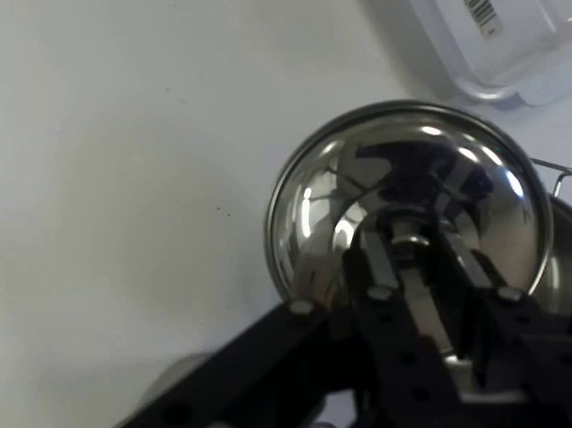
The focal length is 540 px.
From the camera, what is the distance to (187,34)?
26.1 centimetres

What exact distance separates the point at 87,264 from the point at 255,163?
0.097 metres

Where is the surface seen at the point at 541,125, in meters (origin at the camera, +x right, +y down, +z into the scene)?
(0.123, -0.043, 0.255)

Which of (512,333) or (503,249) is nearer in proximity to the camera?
(512,333)

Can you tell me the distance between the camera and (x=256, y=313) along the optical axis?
27.0 cm

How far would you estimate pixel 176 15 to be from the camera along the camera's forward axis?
260mm

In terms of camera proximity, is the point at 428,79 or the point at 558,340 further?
the point at 428,79

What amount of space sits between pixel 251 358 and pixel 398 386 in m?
0.029

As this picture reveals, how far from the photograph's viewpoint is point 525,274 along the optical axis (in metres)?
0.184

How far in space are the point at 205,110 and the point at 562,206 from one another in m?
0.172

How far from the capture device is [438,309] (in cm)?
15.6

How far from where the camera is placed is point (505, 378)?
10.7 cm

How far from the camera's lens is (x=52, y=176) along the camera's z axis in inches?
10.58

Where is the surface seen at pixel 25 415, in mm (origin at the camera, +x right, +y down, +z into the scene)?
(-132, 103, 283)

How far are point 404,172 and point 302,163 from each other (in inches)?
1.39

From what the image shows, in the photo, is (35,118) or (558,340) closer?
(558,340)

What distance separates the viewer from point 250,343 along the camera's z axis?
10.9cm

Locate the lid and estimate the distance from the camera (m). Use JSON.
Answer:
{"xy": [413, 134], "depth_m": 0.181}
